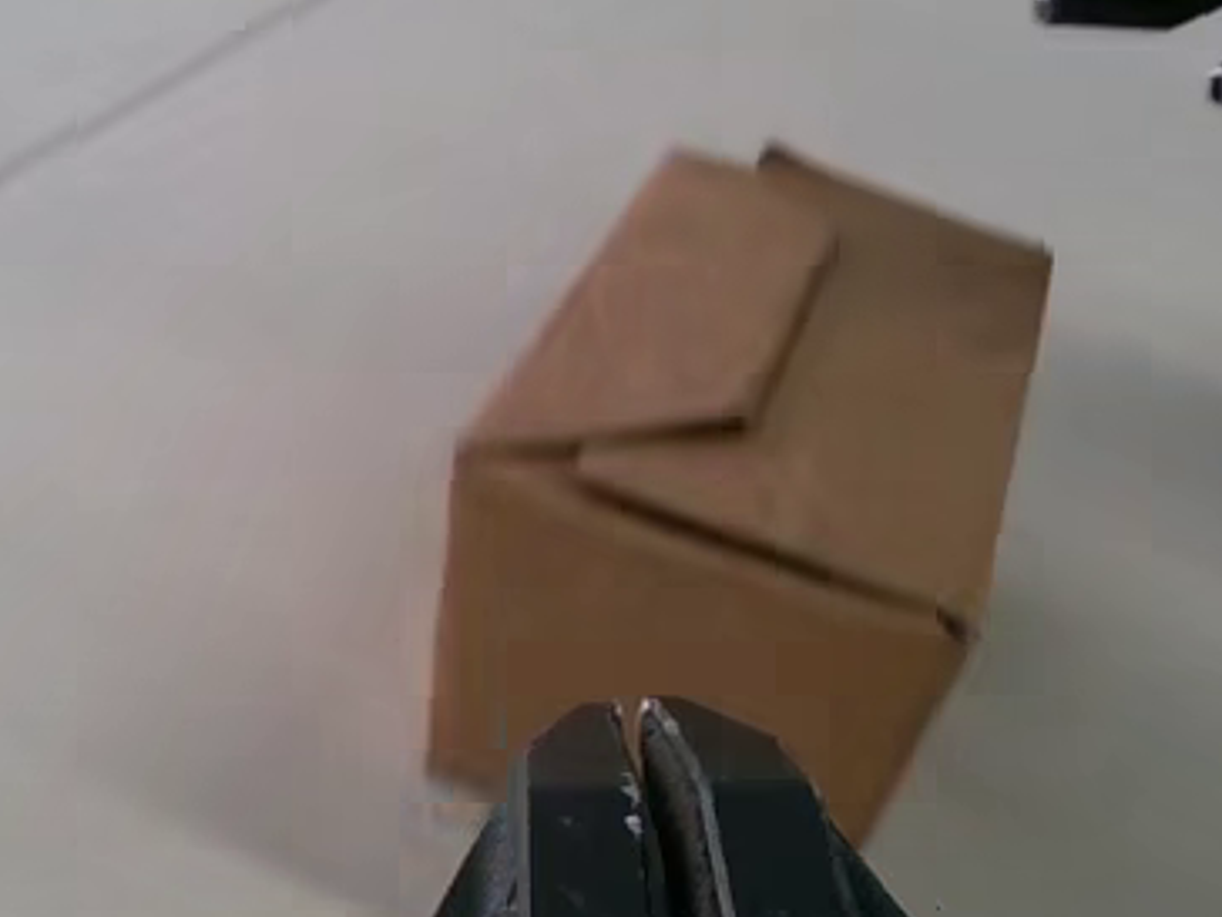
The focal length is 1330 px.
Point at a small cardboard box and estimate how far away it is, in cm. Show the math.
Pixel: (726, 498)
Edges: (464, 435), (994, 541)
Span in pixels = √((994 − 464)² + (541 − 435)²) = 540 px
True span ≈ 6.9 cm
Distance from the camera = focal length × true span ÷ span in pixels = 1330 × 6.9 ÷ 540 = 17.0 cm
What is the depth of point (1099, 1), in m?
0.216
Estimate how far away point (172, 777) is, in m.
0.199
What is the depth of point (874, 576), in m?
0.160
